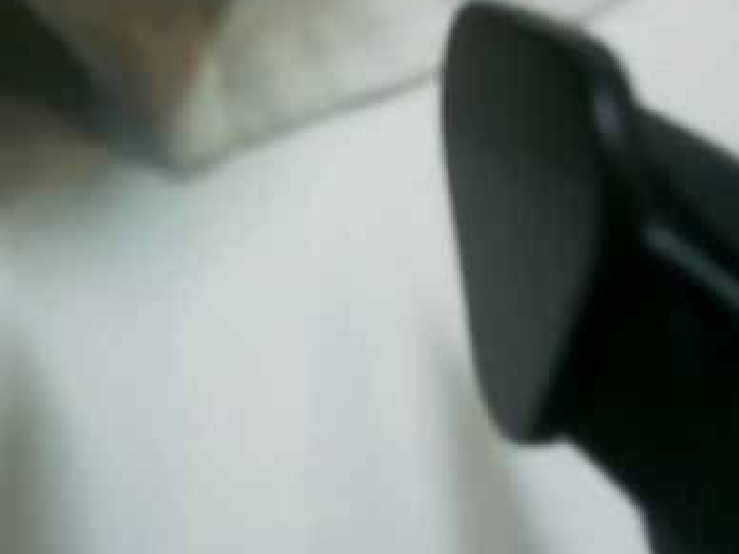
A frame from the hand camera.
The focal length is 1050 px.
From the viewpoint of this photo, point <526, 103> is 3.6 inches away.
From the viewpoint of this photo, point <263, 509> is 5.9 inches away.
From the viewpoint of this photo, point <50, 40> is 5.4 inches away.
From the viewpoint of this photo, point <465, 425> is 6.1 inches away.
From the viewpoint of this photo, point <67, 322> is 5.6 inches away.
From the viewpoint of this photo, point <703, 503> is 3.3 inches away.
